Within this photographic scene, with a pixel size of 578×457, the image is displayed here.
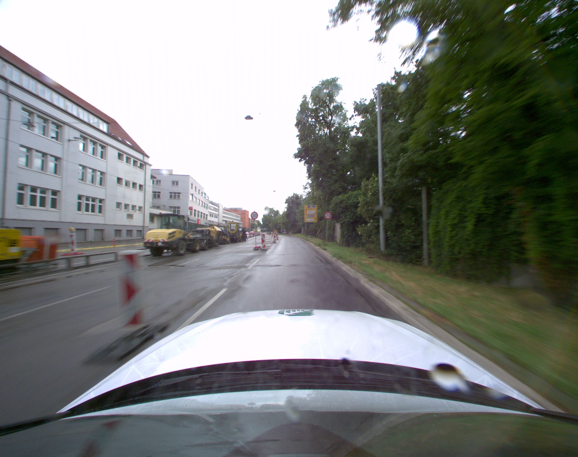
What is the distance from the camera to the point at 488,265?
322 inches

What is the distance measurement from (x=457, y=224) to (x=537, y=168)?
147 inches

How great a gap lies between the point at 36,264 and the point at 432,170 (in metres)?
17.9

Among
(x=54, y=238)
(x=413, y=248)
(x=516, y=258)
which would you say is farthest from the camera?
(x=413, y=248)

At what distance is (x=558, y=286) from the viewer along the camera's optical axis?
5427 millimetres

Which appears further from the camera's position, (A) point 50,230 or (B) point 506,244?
(A) point 50,230

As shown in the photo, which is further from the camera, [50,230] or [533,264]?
[50,230]

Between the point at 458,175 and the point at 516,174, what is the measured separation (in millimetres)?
4246

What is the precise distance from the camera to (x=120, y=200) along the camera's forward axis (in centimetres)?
3317

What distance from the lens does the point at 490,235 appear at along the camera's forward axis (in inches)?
313

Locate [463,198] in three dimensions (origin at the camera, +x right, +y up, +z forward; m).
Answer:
(6.97, 1.17, 8.84)

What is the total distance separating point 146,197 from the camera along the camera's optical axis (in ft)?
128

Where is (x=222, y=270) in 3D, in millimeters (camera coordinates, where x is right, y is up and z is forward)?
(-2687, -1631, 8249)

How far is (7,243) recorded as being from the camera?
275 inches

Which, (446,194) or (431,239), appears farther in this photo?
(431,239)

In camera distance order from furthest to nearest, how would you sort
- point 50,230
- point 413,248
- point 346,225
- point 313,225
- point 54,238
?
point 313,225 → point 50,230 → point 346,225 → point 413,248 → point 54,238

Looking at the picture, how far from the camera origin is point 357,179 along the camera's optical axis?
22.5m

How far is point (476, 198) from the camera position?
326 inches

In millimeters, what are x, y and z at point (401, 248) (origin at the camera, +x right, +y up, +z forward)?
(6719, -1261, 13358)

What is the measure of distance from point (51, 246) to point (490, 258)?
17.4 meters

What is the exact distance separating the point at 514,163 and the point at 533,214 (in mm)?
1449

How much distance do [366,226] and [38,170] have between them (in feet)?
109

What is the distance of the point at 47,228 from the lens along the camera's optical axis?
923 inches
